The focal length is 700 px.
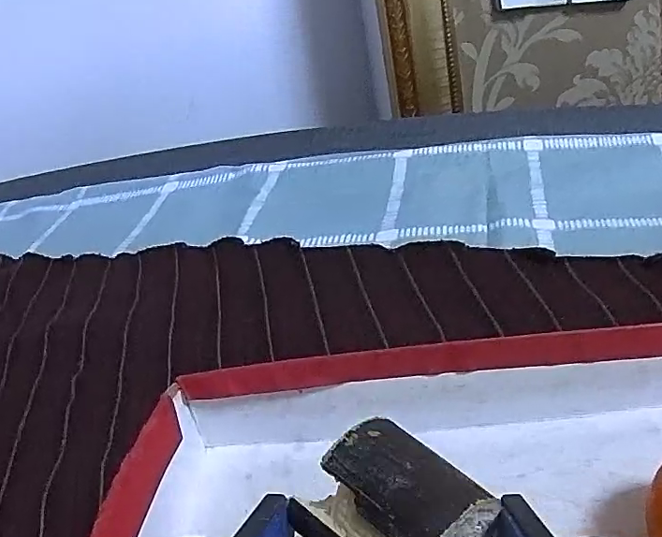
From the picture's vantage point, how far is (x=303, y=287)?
0.36 m

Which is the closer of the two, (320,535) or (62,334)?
(320,535)

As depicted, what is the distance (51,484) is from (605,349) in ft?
0.73

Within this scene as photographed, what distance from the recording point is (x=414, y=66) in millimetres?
749

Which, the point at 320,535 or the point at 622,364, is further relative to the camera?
the point at 622,364

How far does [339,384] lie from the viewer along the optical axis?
244mm

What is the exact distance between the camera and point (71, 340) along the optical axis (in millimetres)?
353

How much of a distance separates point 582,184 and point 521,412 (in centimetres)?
22.2

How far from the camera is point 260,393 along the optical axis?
24.7 centimetres

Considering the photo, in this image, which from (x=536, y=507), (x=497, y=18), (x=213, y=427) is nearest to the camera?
(x=536, y=507)

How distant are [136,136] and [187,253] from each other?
50.1cm

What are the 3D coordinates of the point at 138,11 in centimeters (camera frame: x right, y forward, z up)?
(-23.5, 78.8, 31.2)

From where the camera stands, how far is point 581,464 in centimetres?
22.0

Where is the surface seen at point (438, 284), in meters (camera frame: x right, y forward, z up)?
(0.052, 0.337, -0.008)

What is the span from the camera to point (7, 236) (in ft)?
1.73

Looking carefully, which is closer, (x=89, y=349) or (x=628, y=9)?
(x=89, y=349)

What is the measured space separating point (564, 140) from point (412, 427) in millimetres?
293

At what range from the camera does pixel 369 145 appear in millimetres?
527

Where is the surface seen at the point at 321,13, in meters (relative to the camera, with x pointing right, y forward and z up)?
(-0.015, 0.815, 0.310)

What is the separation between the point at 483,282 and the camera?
33.1 cm

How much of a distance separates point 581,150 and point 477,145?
2.92 inches

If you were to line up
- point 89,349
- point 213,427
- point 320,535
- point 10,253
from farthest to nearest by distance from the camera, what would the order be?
point 10,253 → point 89,349 → point 213,427 → point 320,535
